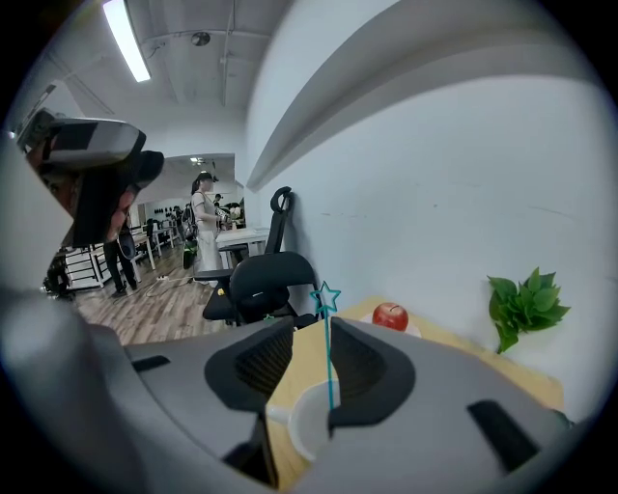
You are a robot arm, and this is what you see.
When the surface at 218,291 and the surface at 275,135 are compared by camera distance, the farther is the surface at 218,291.
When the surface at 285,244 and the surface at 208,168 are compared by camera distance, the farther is the surface at 208,168.
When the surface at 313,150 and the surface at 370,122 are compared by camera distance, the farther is the surface at 313,150.
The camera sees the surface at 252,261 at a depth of 71.5 cm.
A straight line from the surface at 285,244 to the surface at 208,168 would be 592.0 cm long.
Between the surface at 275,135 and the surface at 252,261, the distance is 79.5 cm.
